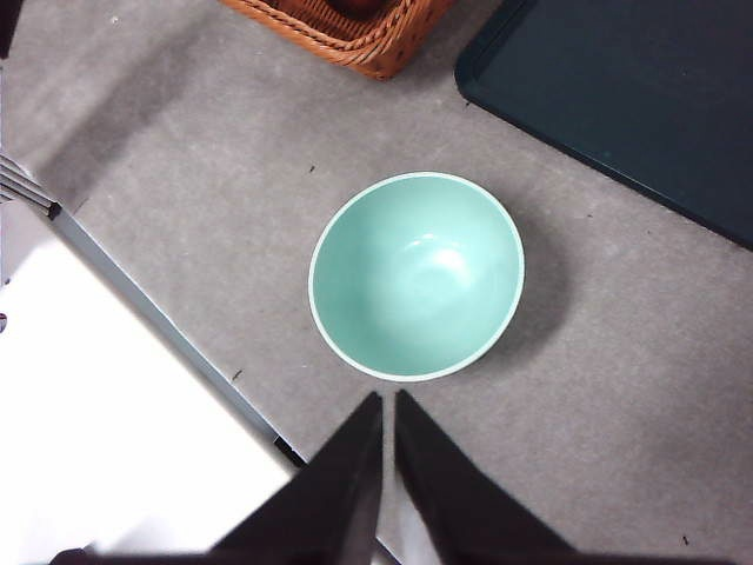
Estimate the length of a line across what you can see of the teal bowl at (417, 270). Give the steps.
Real size ≈ 12.1 cm
Edges: (310, 276), (522, 276)
Size in pixels = 522 − 310 = 212 px
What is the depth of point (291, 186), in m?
0.399
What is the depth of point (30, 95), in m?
0.527
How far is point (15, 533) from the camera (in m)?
0.370
